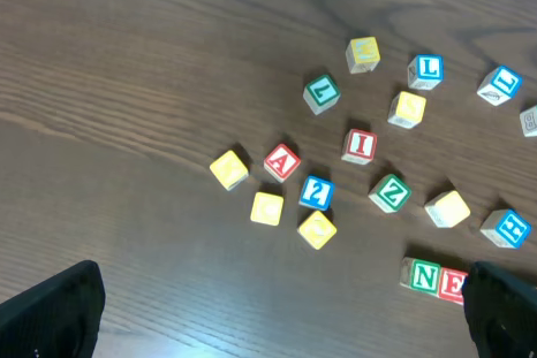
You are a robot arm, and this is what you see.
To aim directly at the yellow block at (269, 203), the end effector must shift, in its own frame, down.
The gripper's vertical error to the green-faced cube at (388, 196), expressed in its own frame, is 147 millimeters down.
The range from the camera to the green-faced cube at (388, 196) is 400 millimeters.
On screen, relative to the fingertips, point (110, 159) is higher.
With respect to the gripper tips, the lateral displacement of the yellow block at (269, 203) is 12 millimeters to the left.
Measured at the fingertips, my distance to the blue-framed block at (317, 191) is 305 millimeters.
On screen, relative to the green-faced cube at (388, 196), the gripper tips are lower.
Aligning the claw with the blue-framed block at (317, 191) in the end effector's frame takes 39 millimeters to the right and 141 millimeters down.
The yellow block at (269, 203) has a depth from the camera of 394 millimeters.
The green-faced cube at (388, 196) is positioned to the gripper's right.
